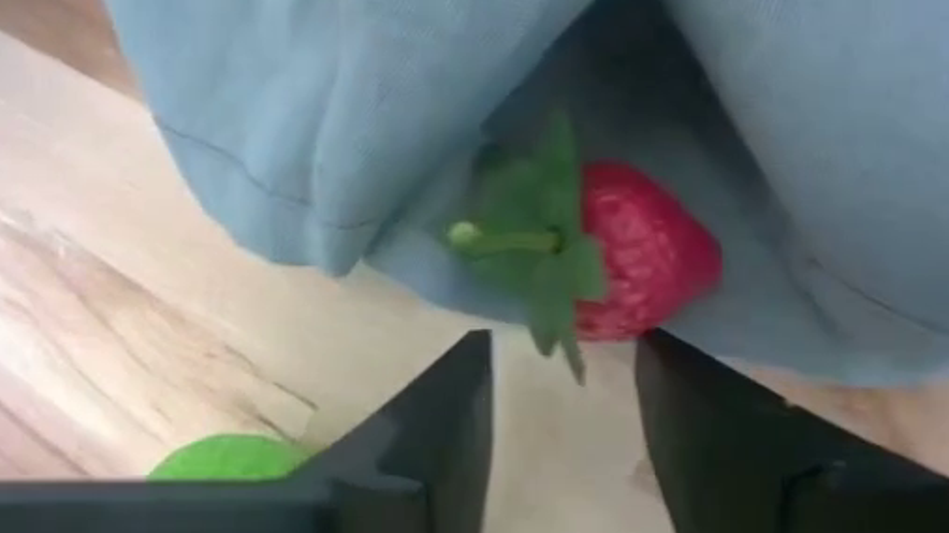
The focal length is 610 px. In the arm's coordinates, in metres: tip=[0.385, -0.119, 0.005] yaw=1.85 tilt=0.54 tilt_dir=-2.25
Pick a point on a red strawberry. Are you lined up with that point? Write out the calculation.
Red strawberry: pixel (635, 253)
Where the gripper would land: (566, 350)
Gap right in the image ≈ 0.013 m
Gap up in the image ≈ 0.017 m
Image right, in the arm's axes = (cos(yaw), sin(yaw)) = (cos(1.85), sin(1.85)) = (-0.276, 0.961)
Image up, in the arm's axes = (-sin(yaw), cos(yaw)) = (-0.961, -0.276)
Move = gap right · image right + gap up · image up = 0.013 · (-0.276, 0.961) + 0.017 · (-0.961, -0.276) = (-0.020, 0.008) m
Target = tip + move = (0.385, -0.119) + (-0.020, 0.008) = (0.365, -0.111) m
Length of the move = √((-0.020)² + 0.008²) = 0.022 m
Lined up (within 0.02 m)? 0.022 ≥ 0.02, so no
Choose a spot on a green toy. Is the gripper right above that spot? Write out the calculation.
Green toy: pixel (236, 455)
Where the gripper would land: (566, 350)
Gap right in the image ≈ -0.066 m
Gap up in the image ≈ -0.022 m
Image right, in the arm's axes = (cos(yaw), sin(yaw)) = (cos(1.85), sin(1.85)) = (-0.276, 0.961)
Image up, in the arm's axes = (-sin(yaw), cos(yaw)) = (-0.961, -0.276)
Move = gap right · image right + gap up · image up = -0.066 · (-0.276, 0.961) + (-0.022) · (-0.961, -0.276) = (0.039, -0.057) m
Target = tip + move = (0.385, -0.119) + (0.039, -0.057) = (0.424, -0.176) m
Length of the move = √(0.039² + (-0.057)²) = 0.069 m
Lined up (within 0.02 m)? 0.069 ≥ 0.02, so no
